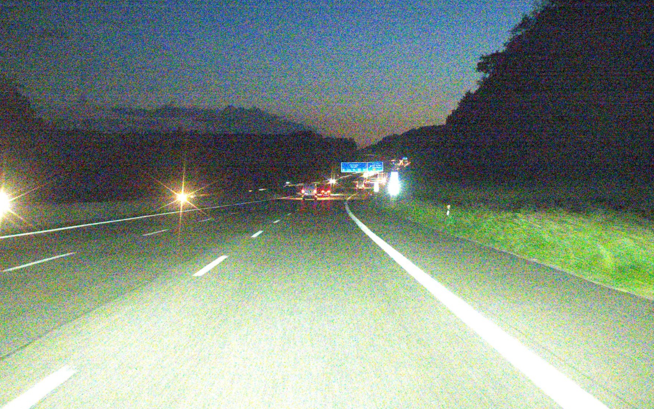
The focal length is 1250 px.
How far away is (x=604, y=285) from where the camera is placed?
20124mm

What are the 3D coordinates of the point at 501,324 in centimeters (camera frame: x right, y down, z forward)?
(201, 137, 1444)

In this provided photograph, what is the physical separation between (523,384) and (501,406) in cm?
100

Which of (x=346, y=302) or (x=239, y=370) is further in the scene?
(x=346, y=302)

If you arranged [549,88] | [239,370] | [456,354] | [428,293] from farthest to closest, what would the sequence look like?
[549,88], [428,293], [456,354], [239,370]

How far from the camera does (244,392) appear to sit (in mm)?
9476

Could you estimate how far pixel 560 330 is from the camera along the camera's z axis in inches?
547

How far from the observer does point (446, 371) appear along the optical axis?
10.6 meters

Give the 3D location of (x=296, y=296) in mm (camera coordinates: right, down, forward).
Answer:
(-432, 1299, 17898)

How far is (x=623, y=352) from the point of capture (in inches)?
473

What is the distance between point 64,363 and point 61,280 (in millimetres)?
9566

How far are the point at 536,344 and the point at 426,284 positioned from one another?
7391 millimetres

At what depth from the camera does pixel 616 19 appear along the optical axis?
7669 cm

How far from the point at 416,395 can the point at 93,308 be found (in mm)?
7368

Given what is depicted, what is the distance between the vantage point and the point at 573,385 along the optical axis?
9995mm

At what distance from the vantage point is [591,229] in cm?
2540

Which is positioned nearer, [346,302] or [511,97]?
[346,302]

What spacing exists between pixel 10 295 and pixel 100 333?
4.69 meters

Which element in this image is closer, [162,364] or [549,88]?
[162,364]

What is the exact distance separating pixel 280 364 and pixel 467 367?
1636 millimetres

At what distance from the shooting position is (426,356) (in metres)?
11.7

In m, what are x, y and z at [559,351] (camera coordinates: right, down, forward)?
(2.25, 1.41, 12.12)

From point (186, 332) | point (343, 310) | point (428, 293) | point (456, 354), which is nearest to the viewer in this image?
point (456, 354)
